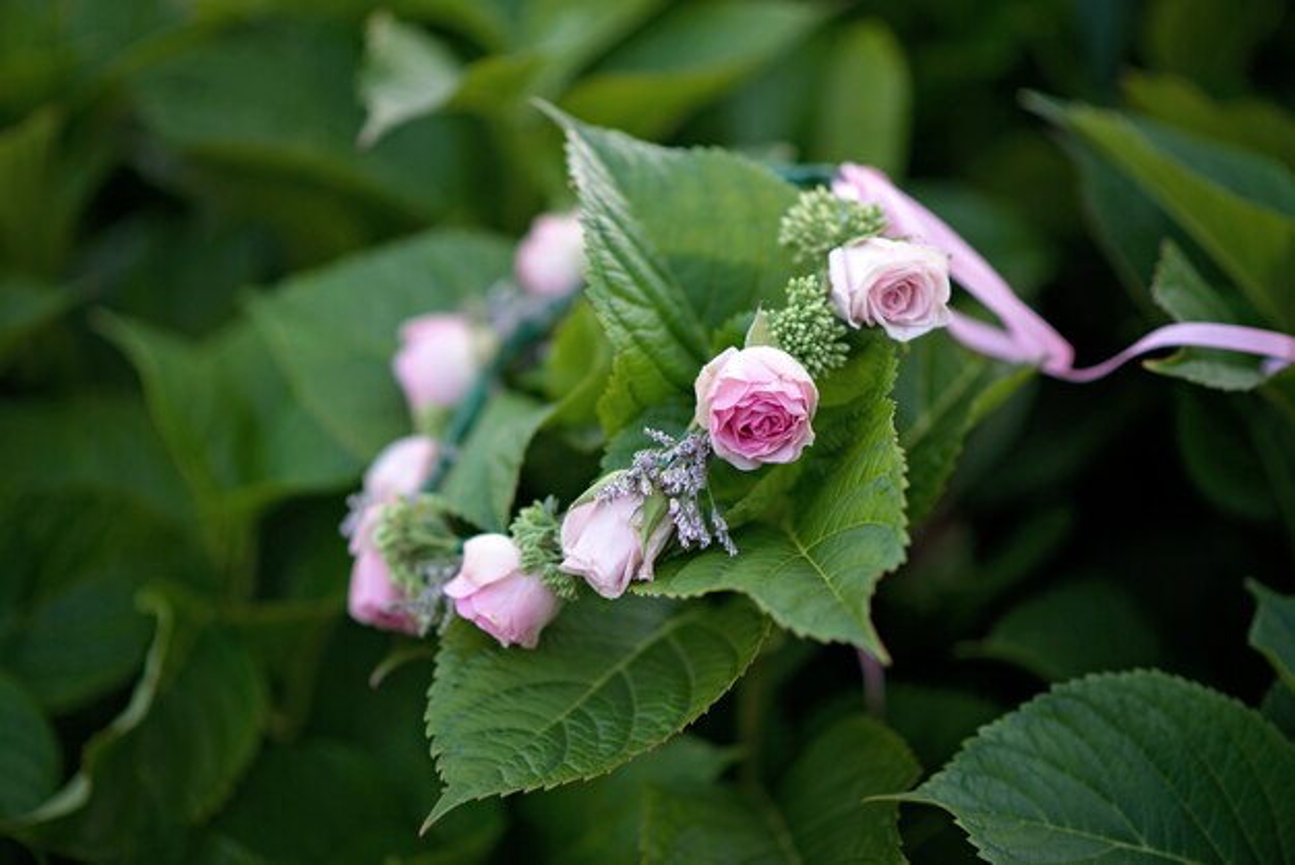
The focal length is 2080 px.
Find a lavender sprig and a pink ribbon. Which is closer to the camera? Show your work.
Lavender sprig: pixel (675, 487), depth ≈ 54.9 cm
Pink ribbon: pixel (1018, 315), depth ≈ 64.0 cm
Comparison: 54.9 < 64.0
Closer: lavender sprig
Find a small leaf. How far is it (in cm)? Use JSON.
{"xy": [580, 692], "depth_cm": 57.8}
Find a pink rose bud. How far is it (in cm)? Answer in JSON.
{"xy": [756, 406], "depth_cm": 54.3}
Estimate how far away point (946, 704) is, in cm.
68.3
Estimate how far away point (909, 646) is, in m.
0.761
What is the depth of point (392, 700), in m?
0.755
